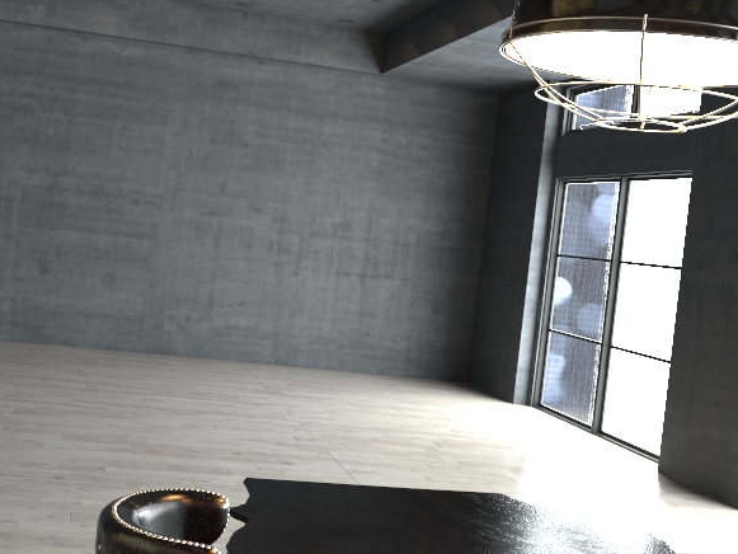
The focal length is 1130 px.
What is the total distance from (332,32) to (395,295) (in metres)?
3.45

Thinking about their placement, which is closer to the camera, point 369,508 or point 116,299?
point 369,508

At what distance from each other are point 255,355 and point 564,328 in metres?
3.90

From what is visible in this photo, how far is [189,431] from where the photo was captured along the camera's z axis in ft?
30.2

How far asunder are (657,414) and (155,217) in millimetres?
6475

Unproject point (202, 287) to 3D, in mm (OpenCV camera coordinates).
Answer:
(-2081, 135, 14002)

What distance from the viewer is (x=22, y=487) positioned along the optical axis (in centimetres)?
676

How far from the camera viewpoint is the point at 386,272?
1457cm

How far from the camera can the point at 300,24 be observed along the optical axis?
13.9 metres

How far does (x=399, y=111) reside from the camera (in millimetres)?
14479

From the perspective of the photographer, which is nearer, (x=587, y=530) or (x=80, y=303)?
(x=587, y=530)

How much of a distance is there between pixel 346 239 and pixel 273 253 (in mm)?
954

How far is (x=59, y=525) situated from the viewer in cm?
607

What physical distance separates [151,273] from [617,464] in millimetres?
6345

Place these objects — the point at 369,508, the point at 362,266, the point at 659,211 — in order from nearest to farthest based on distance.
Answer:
the point at 369,508
the point at 659,211
the point at 362,266

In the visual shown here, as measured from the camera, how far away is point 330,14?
43.8ft

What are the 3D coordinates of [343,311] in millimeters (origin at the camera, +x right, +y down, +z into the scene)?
(-330, 445, 14466)

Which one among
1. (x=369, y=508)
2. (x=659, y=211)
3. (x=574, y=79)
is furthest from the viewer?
(x=574, y=79)

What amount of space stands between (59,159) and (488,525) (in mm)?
11069

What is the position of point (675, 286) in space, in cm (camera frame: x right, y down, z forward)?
(283, 8, 1061)

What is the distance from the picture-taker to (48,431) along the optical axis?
8.49 meters

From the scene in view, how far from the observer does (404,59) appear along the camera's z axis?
43.3 feet

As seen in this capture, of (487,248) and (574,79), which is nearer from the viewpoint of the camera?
(574,79)
